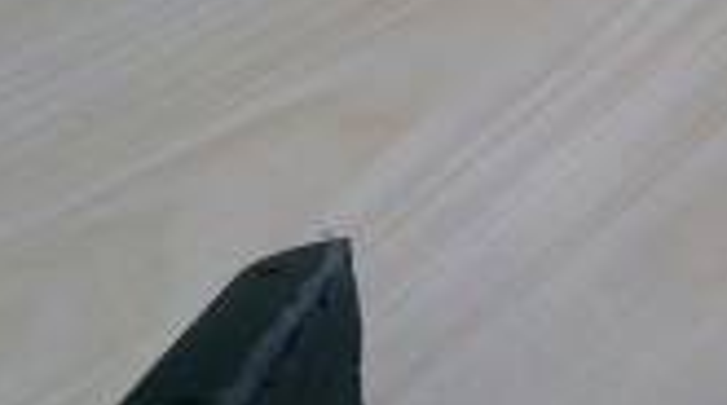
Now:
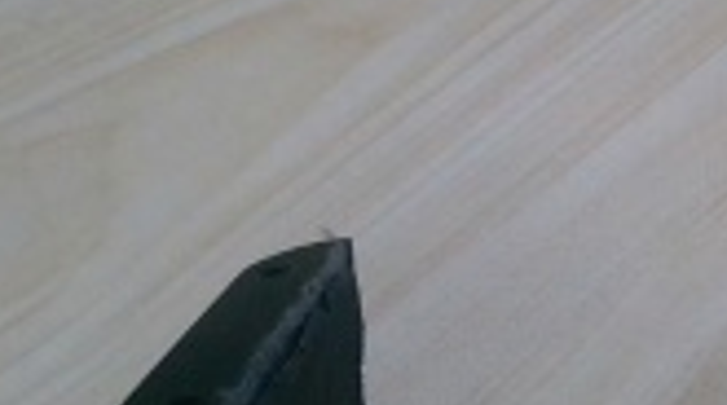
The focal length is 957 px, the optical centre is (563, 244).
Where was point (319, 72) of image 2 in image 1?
[351, 158]
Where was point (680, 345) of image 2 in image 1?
out of view
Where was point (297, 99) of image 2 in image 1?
[331, 183]
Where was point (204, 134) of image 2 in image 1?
[248, 218]
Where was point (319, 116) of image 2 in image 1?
[352, 200]
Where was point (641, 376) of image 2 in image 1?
out of view
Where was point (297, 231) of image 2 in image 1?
hidden
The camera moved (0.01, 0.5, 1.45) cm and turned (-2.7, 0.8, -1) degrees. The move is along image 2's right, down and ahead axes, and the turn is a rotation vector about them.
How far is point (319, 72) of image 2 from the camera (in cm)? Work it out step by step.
In image 1: (351, 158)
Lens distortion: small
With the camera's turn undone = (351, 158) rotated by (2.7, -0.8, 1) degrees = (338, 108)
Parallax in y = 108 - 72 = 36 px
Pixels from centre = 108 - 244 = -136 px
Depth = (focal length · move down - pixels from centre · move ahead) / parallax = (957 · 0.5 - (-136) · 1.45) / 36 = (478.5 - (-197.2)) / 36 = 675.7 / 36 = 18.8 cm
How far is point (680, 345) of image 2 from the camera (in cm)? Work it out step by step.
In image 1: out of view, so can't triangulate
Estimated depth ≈ 16.0 cm
